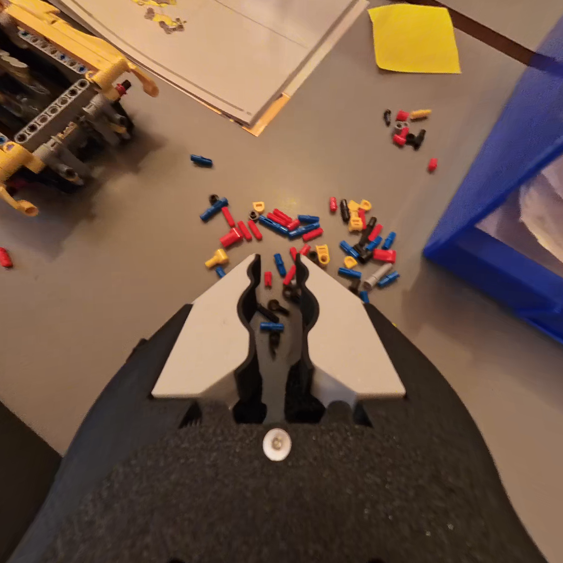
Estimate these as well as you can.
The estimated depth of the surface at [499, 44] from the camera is 22.4 cm.
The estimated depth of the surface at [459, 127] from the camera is 20.2 cm.
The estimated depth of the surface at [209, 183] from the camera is 18.2 cm.
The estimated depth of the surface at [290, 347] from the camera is 15.8 cm.
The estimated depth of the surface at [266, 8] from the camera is 22.1 cm.
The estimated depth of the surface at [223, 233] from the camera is 17.4 cm.
